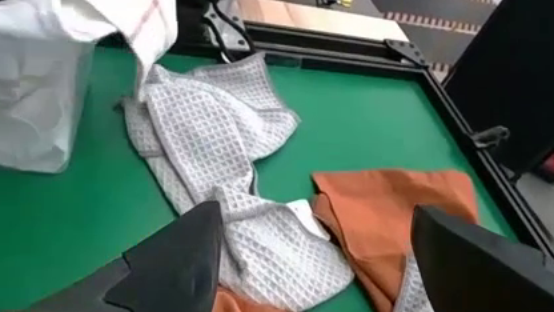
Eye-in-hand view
Which is nearer to the camera, would you say: the checked towel at (x=216, y=144) or point (x=550, y=304)? Answer in JSON.

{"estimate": "point (x=550, y=304)"}

how far is point (x=60, y=47) from the checked towel at (x=216, y=144) in real life
Report lengths in millimetres. Answer in JSON.

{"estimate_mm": 165}

distance point (x=549, y=88) and point (x=542, y=94)
Report lengths in millimetres. Answer in JSON.

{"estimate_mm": 34}

What depth does the camera see point (x=99, y=232) at, in millimetres? Answer in JSON.

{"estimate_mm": 347}

